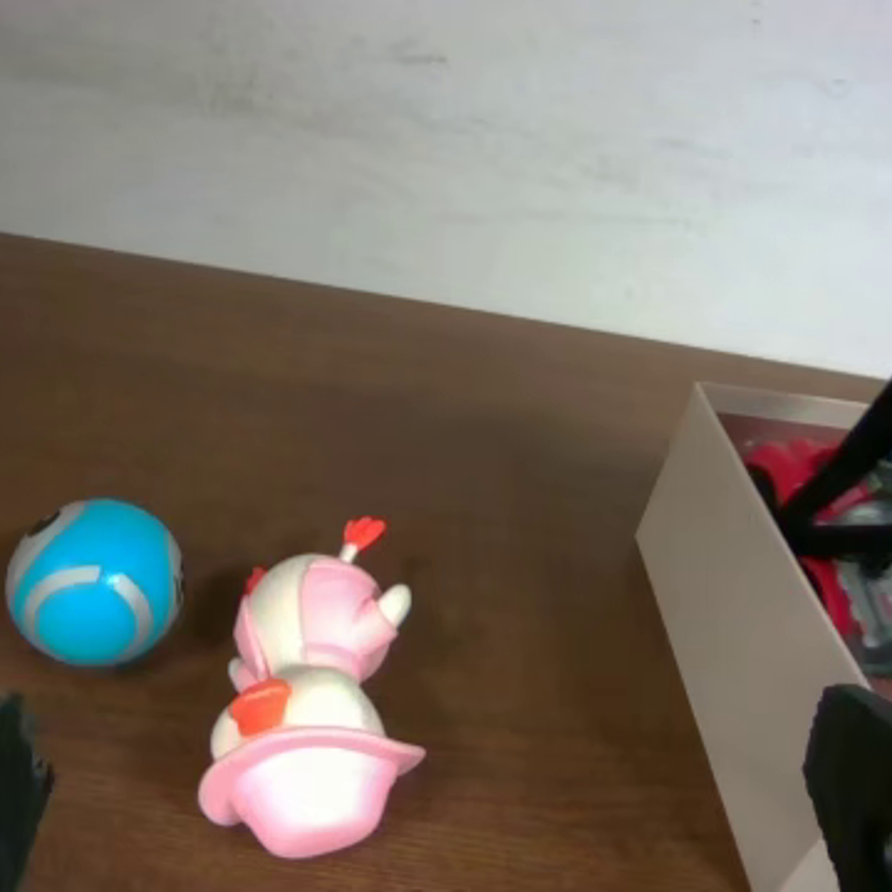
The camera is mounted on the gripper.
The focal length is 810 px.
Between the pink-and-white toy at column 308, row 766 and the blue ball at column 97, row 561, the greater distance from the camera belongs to the blue ball.
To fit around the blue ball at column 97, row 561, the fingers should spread 2.2 in.
